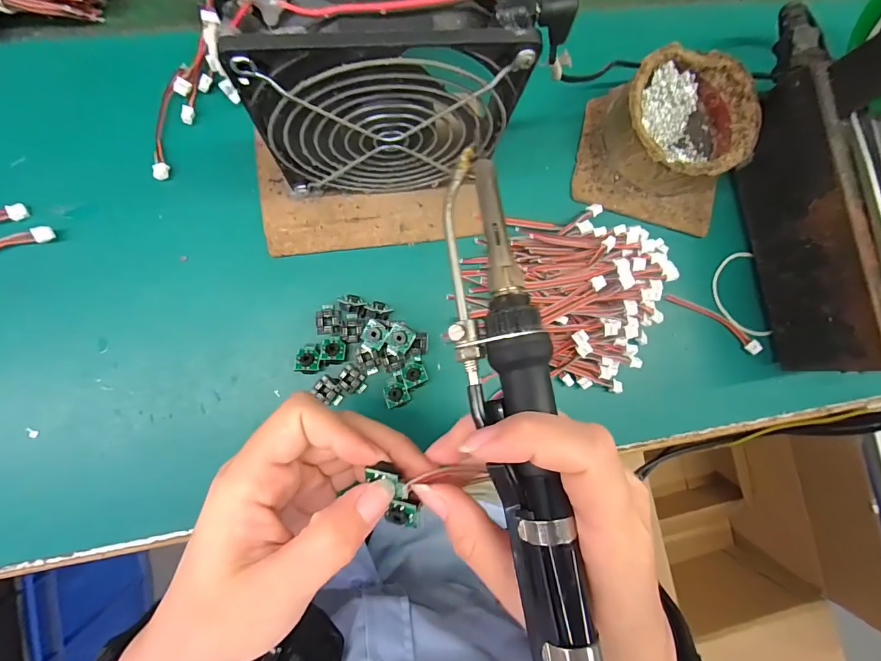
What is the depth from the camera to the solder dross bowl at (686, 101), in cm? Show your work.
Edge pixels: (629, 110), (761, 110)
Physical size across the line of sight ≈ 8.7 cm
Size in the image = 761 − 629 = 132 px
Focal length ≈ 410 px
Depth = focal length × physical size ÷ size in the image = 410 × 8.7 ÷ 132 = 27.0 cm
